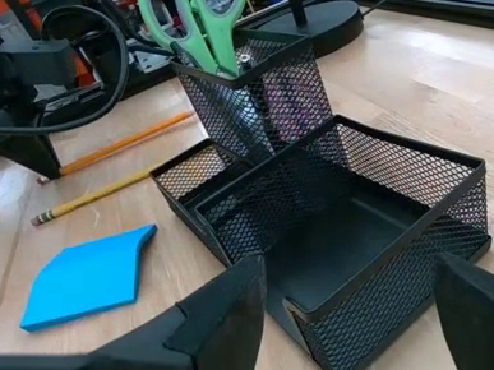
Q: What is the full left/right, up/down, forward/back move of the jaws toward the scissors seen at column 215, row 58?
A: 8 cm left, 5 cm up, 20 cm forward.
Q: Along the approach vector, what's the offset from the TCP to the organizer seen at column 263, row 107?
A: 14 cm.
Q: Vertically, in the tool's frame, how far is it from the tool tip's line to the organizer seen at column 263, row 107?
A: 2 cm up.
